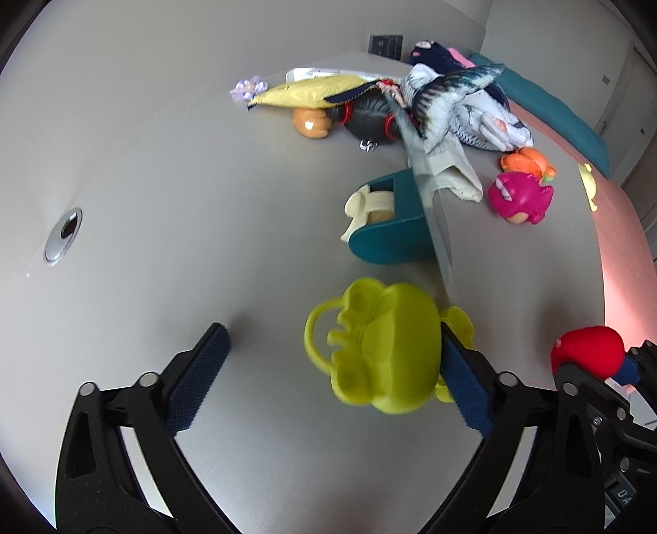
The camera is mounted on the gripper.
Q1. How much distance separates the camera from the surface at (502, 294)? Roughly is fine.
A1. 5 in

Q2. Report the depth value at the surface at (276, 166). Roughly is fine.
A2. 7 in

Q3. the depth at the surface at (490, 360)? Roughly is fine.
A3. 4 in

